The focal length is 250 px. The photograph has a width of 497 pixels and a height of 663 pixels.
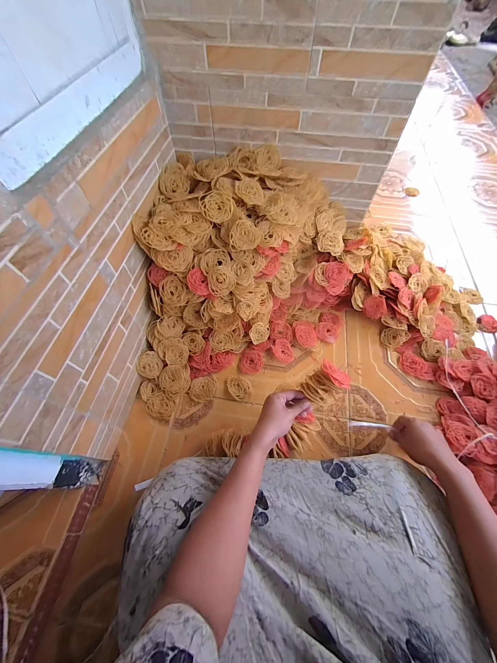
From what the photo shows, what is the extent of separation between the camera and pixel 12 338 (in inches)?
11.10

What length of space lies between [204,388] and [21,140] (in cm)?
50.0

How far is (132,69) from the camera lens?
453 mm

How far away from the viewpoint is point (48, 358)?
0.33m

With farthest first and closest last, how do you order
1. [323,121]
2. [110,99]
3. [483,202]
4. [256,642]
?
[483,202]
[323,121]
[110,99]
[256,642]

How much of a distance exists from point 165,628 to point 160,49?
850mm

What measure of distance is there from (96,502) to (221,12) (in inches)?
35.53

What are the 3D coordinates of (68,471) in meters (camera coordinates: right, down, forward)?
(-0.311, 0.242, 0.431)

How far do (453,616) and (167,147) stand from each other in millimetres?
927

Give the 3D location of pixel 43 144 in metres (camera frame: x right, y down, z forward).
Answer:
(-0.253, -0.230, 0.308)

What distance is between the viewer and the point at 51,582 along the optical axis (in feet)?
1.37

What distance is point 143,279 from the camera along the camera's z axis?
1.795 feet

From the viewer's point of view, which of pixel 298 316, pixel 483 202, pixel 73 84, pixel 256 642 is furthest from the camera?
pixel 483 202

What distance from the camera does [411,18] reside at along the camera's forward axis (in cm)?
39.7

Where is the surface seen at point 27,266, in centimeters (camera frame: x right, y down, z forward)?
(-25.7, -7.6, 28.9)

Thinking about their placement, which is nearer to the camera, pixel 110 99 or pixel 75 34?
pixel 75 34

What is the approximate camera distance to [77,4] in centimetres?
32.7

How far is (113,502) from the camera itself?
492 millimetres

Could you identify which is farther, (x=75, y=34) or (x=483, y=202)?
(x=483, y=202)

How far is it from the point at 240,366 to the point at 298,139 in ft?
1.77

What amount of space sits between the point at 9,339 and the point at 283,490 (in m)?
0.45

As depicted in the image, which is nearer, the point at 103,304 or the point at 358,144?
the point at 103,304

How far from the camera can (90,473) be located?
490mm
